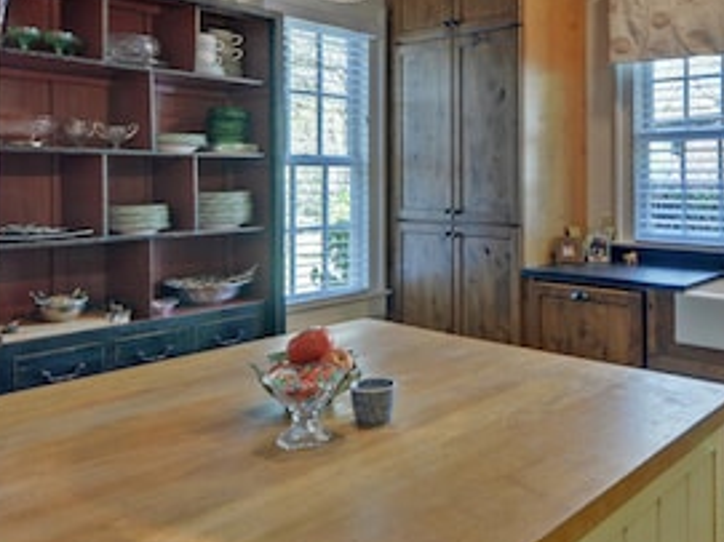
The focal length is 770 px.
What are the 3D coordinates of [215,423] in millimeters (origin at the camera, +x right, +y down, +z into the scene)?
(-271, 295, 1630)

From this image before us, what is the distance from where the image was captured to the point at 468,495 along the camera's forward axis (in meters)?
1.20

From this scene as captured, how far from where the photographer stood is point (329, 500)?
1.23m

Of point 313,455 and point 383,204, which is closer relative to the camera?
point 313,455

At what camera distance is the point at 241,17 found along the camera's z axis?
3.46m

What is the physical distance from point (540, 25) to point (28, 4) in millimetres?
2147

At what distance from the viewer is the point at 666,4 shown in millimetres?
3399

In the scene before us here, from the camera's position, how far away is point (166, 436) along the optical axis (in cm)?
157

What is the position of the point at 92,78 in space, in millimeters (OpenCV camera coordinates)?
(-1026, -770, 3269)

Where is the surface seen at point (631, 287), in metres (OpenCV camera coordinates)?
(1.17, 0.07, 3.18)

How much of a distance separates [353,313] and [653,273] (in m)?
1.58

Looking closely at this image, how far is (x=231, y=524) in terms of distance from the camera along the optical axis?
1.17m

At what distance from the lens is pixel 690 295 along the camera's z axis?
117 inches

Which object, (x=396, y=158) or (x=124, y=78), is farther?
(x=396, y=158)

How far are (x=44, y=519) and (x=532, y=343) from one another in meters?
2.70

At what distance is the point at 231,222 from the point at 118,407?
1.80m

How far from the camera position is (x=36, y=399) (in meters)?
1.87

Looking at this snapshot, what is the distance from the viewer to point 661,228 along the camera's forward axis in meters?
3.69

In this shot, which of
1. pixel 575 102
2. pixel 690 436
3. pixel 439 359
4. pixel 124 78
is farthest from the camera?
pixel 575 102

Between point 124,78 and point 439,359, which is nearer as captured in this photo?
point 439,359

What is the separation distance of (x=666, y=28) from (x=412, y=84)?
4.45 feet

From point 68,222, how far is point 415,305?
5.70 ft

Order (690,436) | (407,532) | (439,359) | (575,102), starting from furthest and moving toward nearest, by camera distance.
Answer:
(575,102) → (439,359) → (690,436) → (407,532)
